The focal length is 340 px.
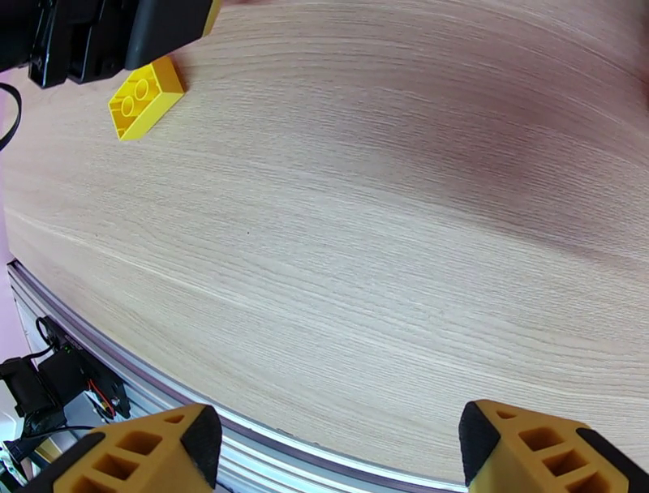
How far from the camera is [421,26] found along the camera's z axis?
0.12 m

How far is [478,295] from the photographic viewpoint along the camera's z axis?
0.15 metres

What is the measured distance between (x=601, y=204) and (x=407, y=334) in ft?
0.40

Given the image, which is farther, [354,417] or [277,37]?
[354,417]

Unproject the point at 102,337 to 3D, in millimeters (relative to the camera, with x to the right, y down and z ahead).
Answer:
(-247, 87, 287)

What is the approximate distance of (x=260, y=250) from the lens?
7.27 inches

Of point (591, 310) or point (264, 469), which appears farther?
point (264, 469)

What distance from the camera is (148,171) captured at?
7.68 inches

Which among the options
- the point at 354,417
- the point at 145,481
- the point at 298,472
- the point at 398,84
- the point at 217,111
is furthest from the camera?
the point at 298,472

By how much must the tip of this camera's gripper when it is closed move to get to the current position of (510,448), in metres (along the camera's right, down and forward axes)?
(0.038, -0.005, -0.030)

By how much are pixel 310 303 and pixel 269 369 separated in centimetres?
6.2

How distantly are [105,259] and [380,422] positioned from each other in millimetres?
252

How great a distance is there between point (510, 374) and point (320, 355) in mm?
111

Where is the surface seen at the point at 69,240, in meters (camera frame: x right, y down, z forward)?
(-0.266, -0.015, 0.258)

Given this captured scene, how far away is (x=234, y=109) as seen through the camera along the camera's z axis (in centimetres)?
16.4

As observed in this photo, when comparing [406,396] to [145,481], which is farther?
[406,396]

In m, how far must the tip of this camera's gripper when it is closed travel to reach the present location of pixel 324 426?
0.14

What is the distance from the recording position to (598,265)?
0.13 metres

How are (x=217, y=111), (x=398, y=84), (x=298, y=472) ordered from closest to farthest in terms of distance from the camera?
(x=398, y=84)
(x=217, y=111)
(x=298, y=472)

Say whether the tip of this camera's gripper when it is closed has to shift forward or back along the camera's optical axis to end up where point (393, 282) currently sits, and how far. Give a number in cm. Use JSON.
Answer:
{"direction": "forward", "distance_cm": 7.7}

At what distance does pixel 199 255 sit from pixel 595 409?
27.5 cm

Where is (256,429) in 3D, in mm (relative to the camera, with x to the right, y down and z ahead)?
(-65, 143, 249)

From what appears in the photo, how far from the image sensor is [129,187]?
0.21m

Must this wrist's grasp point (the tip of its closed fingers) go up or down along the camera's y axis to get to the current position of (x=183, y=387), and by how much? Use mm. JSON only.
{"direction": "down", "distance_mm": 65}

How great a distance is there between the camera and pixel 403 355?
17.8 cm

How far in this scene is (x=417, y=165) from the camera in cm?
14.6

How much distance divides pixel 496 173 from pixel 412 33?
2.92 inches
